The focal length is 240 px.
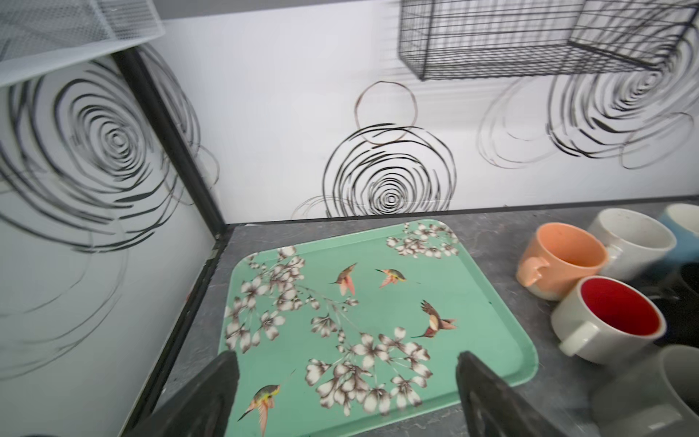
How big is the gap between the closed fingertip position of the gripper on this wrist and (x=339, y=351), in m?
0.302

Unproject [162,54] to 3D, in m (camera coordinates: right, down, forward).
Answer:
(-0.323, -0.276, 0.429)

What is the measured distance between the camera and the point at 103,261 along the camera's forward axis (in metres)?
0.353

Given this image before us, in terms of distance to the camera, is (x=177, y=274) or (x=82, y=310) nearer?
(x=82, y=310)

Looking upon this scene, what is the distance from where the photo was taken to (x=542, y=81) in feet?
1.473

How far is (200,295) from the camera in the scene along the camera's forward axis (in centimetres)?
46.6

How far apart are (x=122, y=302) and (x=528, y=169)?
31.89 inches

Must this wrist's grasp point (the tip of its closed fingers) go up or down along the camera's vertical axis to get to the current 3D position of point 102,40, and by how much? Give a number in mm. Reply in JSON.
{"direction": "up", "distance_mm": 262}

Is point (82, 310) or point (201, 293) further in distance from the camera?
point (201, 293)

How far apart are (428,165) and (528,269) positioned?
0.280 meters

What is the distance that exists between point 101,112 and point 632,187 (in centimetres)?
106.7

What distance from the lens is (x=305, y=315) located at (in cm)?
40.9

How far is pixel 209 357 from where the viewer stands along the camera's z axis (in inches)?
14.78

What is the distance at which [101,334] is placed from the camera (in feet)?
1.121

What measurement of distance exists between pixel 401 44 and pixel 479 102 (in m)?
0.194

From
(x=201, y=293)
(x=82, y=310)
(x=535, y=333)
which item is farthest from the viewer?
(x=201, y=293)

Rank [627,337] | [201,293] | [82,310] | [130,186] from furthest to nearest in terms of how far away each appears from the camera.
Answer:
1. [201,293]
2. [130,186]
3. [82,310]
4. [627,337]

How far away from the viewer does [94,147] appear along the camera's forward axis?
13.77 inches

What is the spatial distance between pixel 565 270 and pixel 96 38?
2.230ft

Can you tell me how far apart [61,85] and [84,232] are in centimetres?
17.9

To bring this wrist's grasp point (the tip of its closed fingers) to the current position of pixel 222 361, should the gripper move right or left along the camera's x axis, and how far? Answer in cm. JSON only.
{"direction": "left", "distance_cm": 4.2}

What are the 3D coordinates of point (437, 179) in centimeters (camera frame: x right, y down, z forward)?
(21.3, -9.3, 57.4)

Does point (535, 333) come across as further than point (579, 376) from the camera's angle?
Yes

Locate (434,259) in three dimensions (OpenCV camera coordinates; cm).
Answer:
(17.2, 6.8, 47.8)

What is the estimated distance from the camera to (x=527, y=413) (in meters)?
0.062

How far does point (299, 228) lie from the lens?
0.567 meters

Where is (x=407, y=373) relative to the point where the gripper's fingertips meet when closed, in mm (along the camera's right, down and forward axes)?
(86, 146, 248)
